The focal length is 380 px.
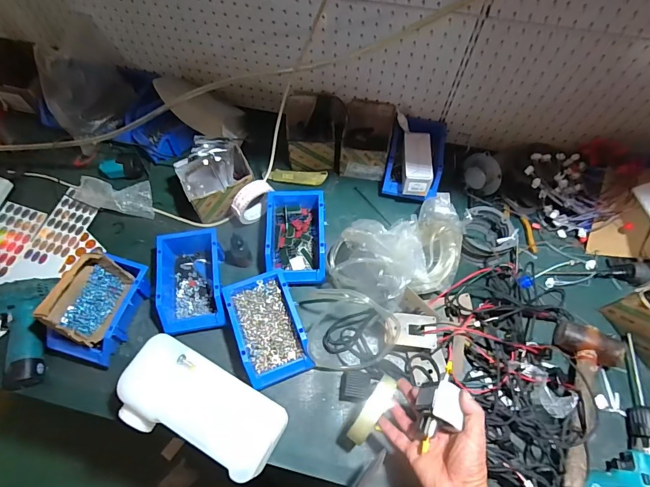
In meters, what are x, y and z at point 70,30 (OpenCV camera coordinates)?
(-0.574, -0.479, 0.835)

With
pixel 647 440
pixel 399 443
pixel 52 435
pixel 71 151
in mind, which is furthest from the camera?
pixel 52 435

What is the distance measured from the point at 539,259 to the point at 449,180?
0.246 metres

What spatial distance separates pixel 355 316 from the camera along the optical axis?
733mm

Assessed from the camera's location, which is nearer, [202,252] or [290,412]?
[290,412]

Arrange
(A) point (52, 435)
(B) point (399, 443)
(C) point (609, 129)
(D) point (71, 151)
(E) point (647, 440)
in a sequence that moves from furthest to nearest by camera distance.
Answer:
(A) point (52, 435) → (D) point (71, 151) → (C) point (609, 129) → (E) point (647, 440) → (B) point (399, 443)

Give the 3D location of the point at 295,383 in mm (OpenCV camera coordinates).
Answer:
(-54, 253, 678)

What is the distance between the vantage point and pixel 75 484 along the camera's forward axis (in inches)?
45.77

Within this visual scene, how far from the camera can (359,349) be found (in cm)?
70.3

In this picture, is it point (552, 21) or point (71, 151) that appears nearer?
point (552, 21)

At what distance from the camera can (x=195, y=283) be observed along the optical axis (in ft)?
2.461

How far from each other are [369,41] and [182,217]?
539 millimetres

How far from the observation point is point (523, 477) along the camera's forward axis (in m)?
0.562

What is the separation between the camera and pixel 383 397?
1.877 feet

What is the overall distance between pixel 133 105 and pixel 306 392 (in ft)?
2.419

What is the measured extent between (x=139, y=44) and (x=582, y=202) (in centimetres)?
101.1

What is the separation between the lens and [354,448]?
0.629 metres

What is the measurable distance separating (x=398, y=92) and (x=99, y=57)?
2.304 ft

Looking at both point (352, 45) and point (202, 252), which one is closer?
point (352, 45)

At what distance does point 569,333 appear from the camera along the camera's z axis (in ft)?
2.201

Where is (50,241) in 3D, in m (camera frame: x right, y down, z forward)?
(-0.602, -0.004, 0.812)

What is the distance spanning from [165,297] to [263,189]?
28.0 cm

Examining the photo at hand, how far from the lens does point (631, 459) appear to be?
60.4cm
